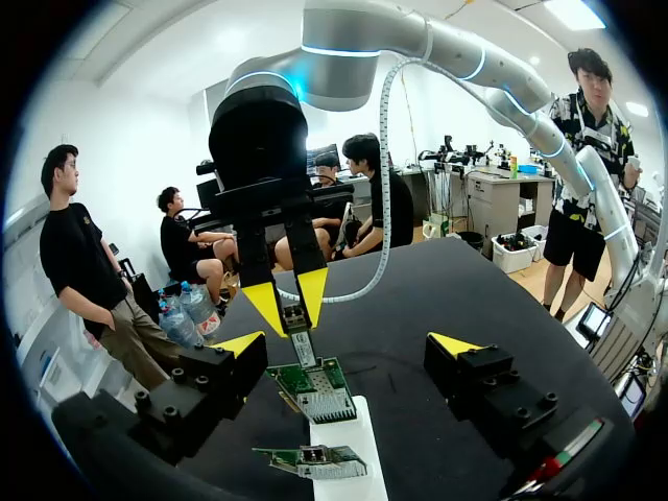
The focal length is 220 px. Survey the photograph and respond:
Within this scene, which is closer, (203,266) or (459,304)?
(459,304)

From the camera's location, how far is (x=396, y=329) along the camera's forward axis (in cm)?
37.1

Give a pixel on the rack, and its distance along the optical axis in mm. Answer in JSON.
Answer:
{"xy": [360, 439], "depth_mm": 198}

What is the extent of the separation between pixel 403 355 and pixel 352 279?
0.261 meters

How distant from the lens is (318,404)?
191 mm

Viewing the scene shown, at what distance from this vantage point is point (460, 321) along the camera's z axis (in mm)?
345

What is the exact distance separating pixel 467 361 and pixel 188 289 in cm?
187.2

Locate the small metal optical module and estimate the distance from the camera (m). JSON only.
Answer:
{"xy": [297, 318], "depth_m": 0.150}

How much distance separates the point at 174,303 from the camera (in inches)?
51.85

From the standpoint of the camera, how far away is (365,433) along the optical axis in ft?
0.674

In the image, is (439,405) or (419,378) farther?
(419,378)

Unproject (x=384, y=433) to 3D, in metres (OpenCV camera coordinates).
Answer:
(0.050, 0.223, 0.204)

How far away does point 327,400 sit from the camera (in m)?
0.189

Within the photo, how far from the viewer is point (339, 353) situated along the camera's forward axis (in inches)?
13.57

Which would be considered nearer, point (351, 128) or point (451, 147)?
point (451, 147)

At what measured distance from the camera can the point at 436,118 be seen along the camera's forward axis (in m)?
2.306

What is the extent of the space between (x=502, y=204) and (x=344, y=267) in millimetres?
1694

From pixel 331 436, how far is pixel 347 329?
209 millimetres

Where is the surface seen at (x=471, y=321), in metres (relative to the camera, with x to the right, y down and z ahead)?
(0.229, 0.120, 0.337)
